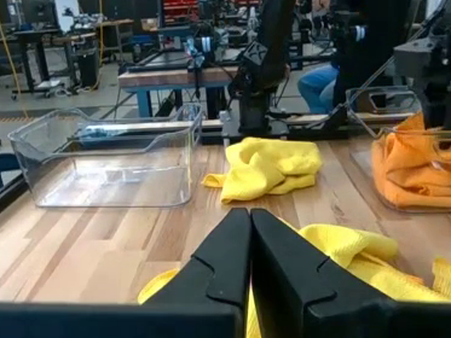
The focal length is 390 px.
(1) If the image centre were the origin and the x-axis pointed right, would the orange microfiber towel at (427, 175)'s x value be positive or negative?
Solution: positive
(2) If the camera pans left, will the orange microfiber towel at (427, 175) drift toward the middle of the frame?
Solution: no
